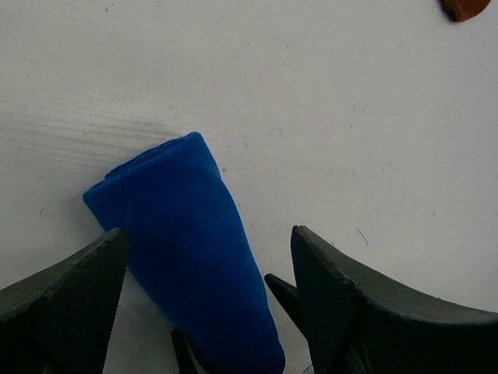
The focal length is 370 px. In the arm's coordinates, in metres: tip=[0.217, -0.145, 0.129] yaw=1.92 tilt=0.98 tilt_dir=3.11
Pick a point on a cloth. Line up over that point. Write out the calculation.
Cloth: at (192, 262)
Where the gripper would land: (152, 218)
Offset right in the picture: about 0.023 m
Offset up in the picture: about -0.027 m
Picture right, in the arm's axes = (cos(yaw), sin(yaw)) = (cos(1.92), sin(1.92)) = (-0.342, 0.940)
Picture up, in the arm's axes = (-sin(yaw), cos(yaw)) = (-0.940, -0.342)
Move = offset right * picture right + offset up * picture up = 0.023 * (-0.342, 0.940) + (-0.027) * (-0.940, -0.342) = (0.018, 0.031) m
Target = tip + move = (0.217, -0.145) + (0.018, 0.031) = (0.235, -0.114) m
Distance to move = sqrt(0.018^2 + 0.031^2) = 0.036 m
Already lined up (within 0.02 m)? 0.036 >= 0.02, so no
